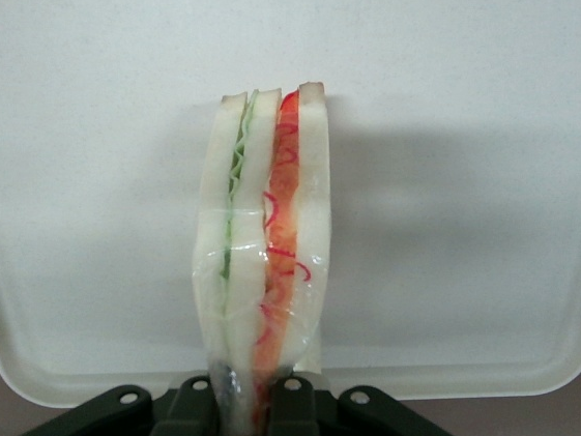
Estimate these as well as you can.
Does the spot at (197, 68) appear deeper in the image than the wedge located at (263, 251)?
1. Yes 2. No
1.
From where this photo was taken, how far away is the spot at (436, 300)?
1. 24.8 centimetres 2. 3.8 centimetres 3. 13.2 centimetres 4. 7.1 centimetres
1.
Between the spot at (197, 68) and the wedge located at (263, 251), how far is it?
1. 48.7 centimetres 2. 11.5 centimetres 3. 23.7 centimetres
2.
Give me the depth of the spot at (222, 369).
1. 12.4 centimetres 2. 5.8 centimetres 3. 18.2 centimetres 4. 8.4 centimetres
1.
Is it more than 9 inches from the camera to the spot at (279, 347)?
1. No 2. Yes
1.
